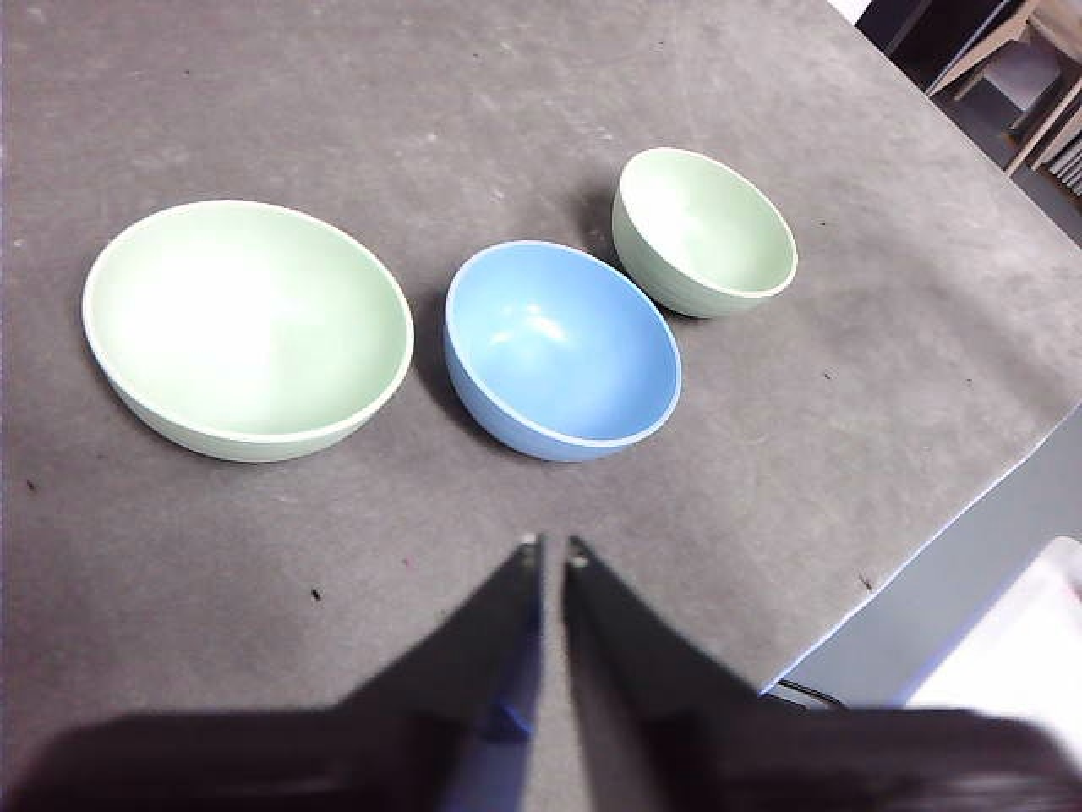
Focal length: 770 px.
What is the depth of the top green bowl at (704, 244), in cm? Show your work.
Real size ≈ 13.6 cm
Opposite edges: (626, 164), (763, 302)
Apparent size = √((763 - 626)² + (302 - 164)²) = 194 px
Distance = focal length × real size / apparent size = 770 × 13.6 / 194 = 54.0 cm
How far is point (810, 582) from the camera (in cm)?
45.3
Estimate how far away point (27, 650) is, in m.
0.289
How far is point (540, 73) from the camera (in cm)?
64.6
